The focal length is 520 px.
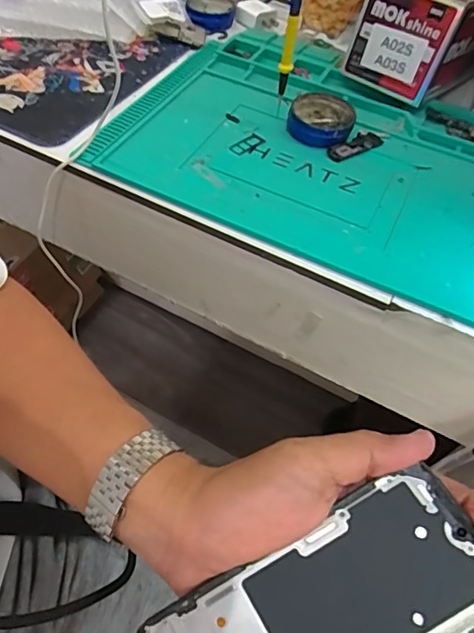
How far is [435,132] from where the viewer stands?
55.1cm

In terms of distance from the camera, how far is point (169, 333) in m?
1.283

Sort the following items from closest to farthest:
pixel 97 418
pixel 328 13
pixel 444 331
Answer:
1. pixel 97 418
2. pixel 444 331
3. pixel 328 13

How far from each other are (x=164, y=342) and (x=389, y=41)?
86.8 cm

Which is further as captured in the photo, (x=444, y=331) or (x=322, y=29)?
(x=322, y=29)

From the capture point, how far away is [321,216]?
1.484 ft

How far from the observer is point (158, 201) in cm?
42.7

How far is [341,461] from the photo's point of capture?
245mm

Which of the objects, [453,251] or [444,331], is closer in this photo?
[444,331]

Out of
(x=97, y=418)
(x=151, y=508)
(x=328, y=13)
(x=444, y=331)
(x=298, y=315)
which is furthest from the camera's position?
(x=328, y=13)

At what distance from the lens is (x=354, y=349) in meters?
0.449

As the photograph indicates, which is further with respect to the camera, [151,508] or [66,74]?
[66,74]

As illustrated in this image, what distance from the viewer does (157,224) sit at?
0.438 meters

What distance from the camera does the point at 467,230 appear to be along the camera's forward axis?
0.473 m

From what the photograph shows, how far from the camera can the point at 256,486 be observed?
9.15 inches

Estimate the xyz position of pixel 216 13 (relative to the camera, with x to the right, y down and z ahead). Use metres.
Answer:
(-0.030, -0.366, 0.642)

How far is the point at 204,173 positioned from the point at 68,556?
33.4 cm

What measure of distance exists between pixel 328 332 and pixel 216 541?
24.9 cm

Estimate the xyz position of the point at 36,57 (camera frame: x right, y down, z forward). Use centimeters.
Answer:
(-21.8, -27.7, 53.6)

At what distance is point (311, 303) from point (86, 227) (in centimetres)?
22.1

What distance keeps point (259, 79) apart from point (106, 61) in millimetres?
164

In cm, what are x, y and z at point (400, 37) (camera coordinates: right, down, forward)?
(15.2, -26.8, 53.8)

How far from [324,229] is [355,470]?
23.8 cm
